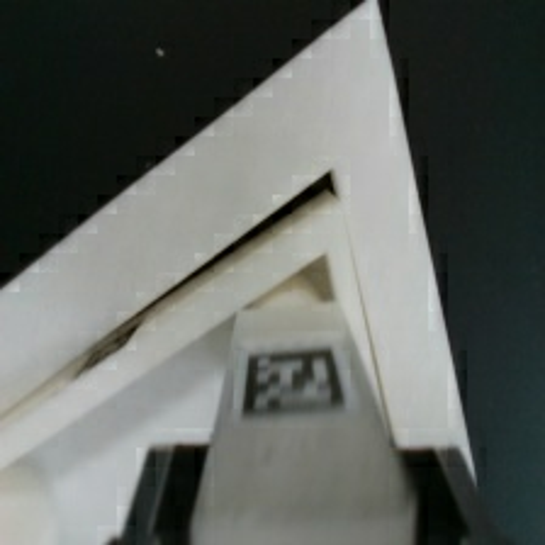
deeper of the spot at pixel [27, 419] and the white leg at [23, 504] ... the white leg at [23, 504]
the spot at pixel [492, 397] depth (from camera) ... 14.1 cm
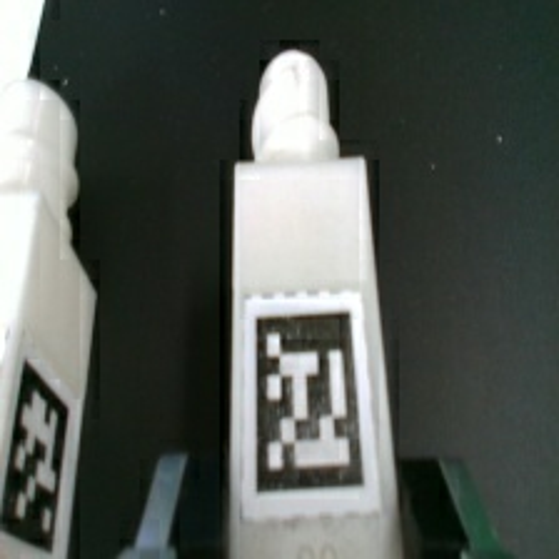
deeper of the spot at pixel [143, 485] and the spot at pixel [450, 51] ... the spot at pixel [450, 51]
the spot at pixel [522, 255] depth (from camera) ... 11.7 cm
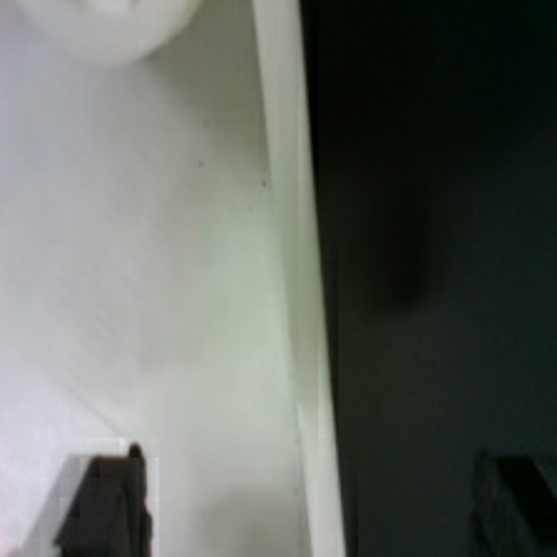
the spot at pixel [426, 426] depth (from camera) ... 11.1 cm
